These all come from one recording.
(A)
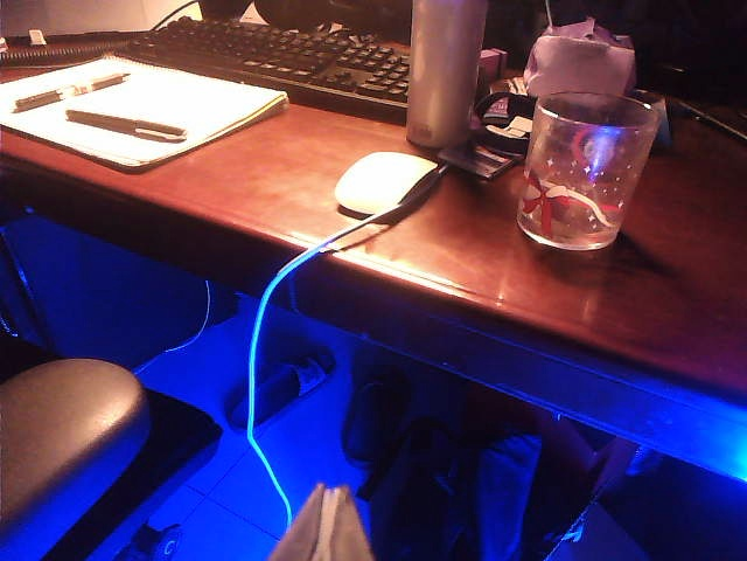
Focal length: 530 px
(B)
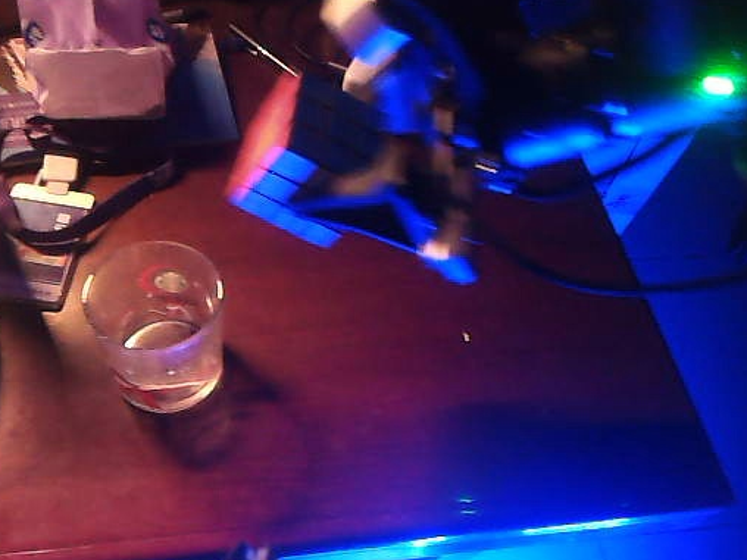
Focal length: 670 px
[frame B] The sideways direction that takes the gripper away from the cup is right.
